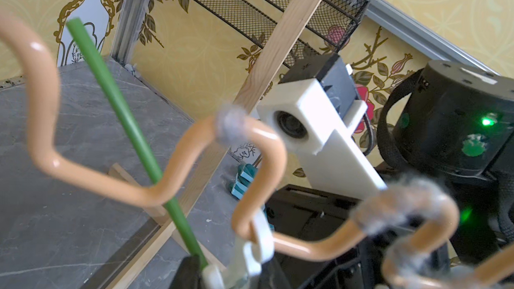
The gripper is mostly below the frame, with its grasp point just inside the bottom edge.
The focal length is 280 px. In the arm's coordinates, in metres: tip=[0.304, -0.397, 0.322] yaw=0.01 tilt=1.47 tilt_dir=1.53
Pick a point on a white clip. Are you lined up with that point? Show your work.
White clip: at (250, 261)
Spot straight below the gripper: (224, 271)
Gap right in the image ~ 0.001 m
Gap up in the image ~ -0.005 m, ignoring height (the point only appears above the landing spot because of the viewpoint)
Image right, in the arm's axes = (cos(yaw), sin(yaw)) = (cos(0.01), sin(0.01)) = (1.000, 0.010)
Image up, in the arm's axes = (-sin(yaw), cos(yaw)) = (-0.010, 1.000)
Move = gap right * image right + gap up * image up = 0.001 * (1.000, 0.010) + (-0.005) * (-0.010, 1.000) = (0.001, -0.005) m
New position = tip + move = (0.304, -0.397) + (0.001, -0.005) = (0.305, -0.402) m
Distance to move = sqrt(0.001**2 + (-0.005)**2) = 0.005 m
Lined up (within 0.02 m)? 0.005 < 0.02, so yes
